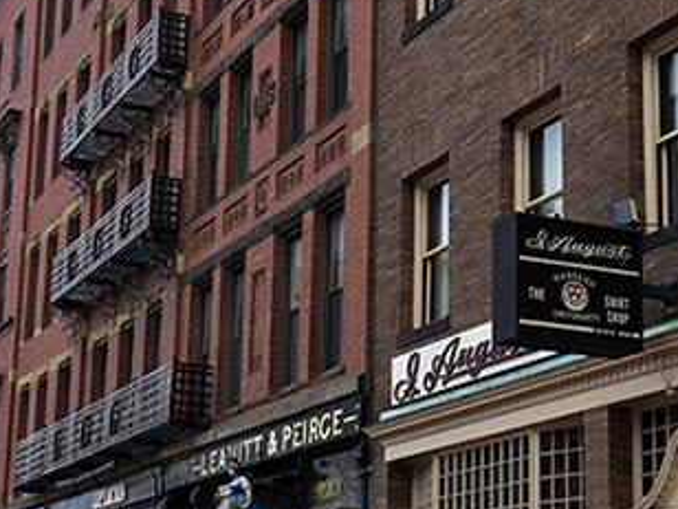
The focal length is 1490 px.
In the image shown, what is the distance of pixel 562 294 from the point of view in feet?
42.4

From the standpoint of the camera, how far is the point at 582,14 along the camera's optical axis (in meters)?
15.3

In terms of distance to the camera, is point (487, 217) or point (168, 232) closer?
point (487, 217)

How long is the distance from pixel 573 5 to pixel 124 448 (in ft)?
46.9

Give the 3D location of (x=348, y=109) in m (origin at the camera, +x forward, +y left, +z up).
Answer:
(20.65, -0.14, 2.00)

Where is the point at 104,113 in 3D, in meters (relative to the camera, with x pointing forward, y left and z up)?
(29.71, 4.55, 2.74)

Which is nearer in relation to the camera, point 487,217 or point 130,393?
point 487,217

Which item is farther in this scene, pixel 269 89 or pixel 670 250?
pixel 269 89

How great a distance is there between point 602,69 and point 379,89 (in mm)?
5481

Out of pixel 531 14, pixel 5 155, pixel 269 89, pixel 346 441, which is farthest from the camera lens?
pixel 5 155

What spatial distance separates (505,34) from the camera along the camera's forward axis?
16.8 meters

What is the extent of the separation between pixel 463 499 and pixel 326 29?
8.38m

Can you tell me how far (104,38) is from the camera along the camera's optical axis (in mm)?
33084

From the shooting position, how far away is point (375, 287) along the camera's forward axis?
19237mm

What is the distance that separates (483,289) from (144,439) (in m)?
10.7

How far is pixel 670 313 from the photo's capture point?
13.2 metres

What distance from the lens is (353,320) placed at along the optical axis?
64.4 feet

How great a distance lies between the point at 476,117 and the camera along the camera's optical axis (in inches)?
676

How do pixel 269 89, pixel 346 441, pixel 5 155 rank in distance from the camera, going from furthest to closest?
pixel 5 155 → pixel 269 89 → pixel 346 441

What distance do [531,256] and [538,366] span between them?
2607 millimetres

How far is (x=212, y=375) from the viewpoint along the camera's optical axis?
24600mm

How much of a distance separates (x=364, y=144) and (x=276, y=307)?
363 cm

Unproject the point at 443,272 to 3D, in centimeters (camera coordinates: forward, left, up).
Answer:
(1818, -128, -21)
